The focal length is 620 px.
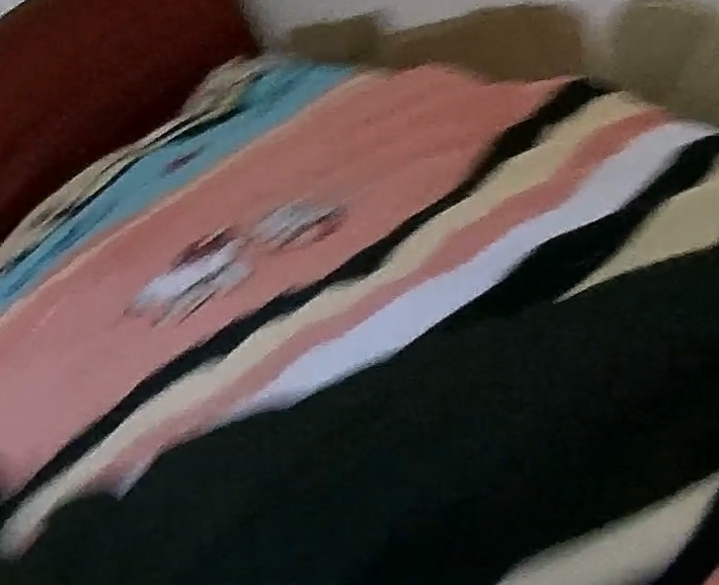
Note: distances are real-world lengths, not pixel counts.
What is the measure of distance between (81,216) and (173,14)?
0.667 meters

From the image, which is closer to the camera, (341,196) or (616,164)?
(616,164)

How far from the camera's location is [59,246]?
1.116 m

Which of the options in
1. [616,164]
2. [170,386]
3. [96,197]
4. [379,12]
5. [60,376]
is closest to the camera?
[616,164]

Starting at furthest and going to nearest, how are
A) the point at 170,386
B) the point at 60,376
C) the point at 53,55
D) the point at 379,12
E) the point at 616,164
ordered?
the point at 53,55 → the point at 379,12 → the point at 60,376 → the point at 170,386 → the point at 616,164

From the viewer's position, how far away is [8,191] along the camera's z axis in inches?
56.76

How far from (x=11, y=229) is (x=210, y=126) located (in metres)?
0.638

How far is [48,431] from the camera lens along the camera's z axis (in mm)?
578

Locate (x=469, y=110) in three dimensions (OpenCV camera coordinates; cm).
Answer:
(12.0, -21.4, 69.5)

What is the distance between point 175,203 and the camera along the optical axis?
997 mm

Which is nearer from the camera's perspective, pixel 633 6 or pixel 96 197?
pixel 633 6

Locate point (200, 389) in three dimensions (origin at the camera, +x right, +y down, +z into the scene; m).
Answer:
(-0.132, 0.076, 0.502)

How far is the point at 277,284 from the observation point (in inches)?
23.39

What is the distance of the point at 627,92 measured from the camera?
59.0 cm

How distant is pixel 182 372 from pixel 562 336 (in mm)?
362

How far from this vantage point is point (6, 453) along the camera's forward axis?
1.914ft

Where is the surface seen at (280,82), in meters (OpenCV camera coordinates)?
(-0.161, -0.427, 1.207)

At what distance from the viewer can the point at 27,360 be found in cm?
75.5

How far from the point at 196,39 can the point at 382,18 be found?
28.79 inches

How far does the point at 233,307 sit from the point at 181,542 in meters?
0.347

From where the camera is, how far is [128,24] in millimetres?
1471

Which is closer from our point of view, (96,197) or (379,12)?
(379,12)

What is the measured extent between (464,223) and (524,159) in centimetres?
8.6
